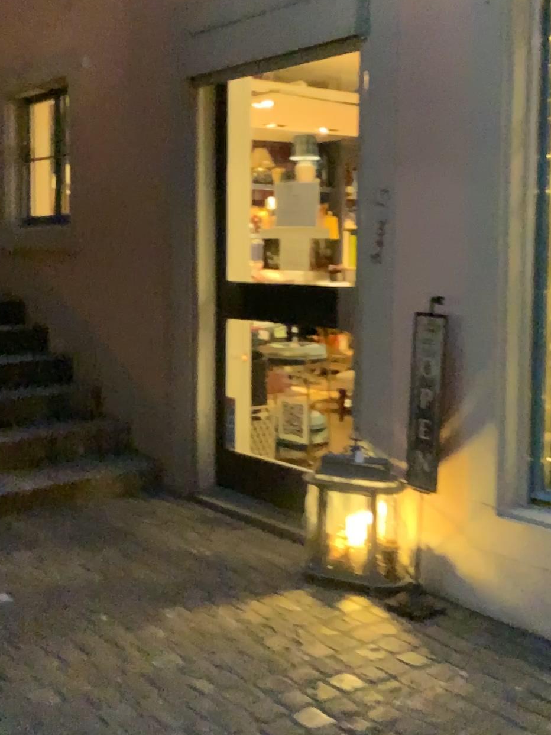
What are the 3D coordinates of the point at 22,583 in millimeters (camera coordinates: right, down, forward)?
(-967, 827, 3652)

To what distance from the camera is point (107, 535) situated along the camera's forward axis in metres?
4.26

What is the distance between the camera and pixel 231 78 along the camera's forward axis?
4405 millimetres

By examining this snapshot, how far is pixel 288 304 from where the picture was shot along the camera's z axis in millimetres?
4506

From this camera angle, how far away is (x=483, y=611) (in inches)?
140

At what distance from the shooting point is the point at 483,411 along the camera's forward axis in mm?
3568

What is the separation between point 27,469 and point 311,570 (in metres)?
1.72

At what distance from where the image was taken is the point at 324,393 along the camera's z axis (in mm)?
4415

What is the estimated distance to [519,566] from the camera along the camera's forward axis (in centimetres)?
347

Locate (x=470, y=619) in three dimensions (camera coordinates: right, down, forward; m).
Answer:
(0.70, 0.90, 3.54)

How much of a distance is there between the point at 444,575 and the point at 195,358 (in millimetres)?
1754

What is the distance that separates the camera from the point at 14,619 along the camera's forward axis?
3.31 meters

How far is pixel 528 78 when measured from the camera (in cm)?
335

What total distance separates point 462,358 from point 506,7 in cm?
127

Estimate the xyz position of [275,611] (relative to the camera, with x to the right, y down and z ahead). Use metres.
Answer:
(0.00, 0.86, 3.45)

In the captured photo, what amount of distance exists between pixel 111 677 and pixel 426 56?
246 cm

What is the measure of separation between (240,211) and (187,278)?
45cm

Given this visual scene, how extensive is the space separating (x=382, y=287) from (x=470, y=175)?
1.96 feet
